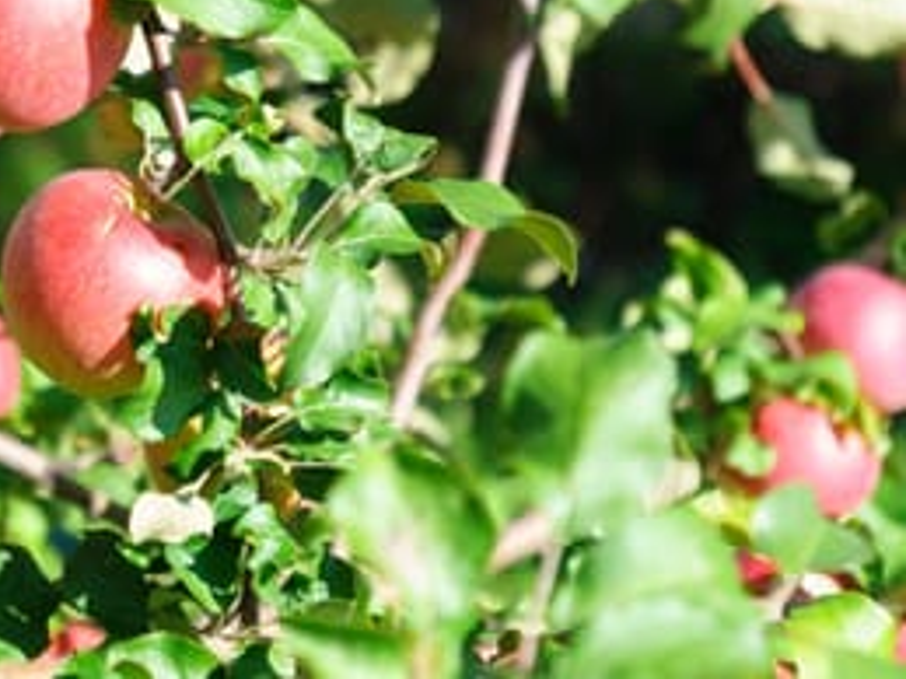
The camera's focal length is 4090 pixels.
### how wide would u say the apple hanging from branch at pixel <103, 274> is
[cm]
around 7 centimetres

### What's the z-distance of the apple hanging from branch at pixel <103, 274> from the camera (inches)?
around 54 inches

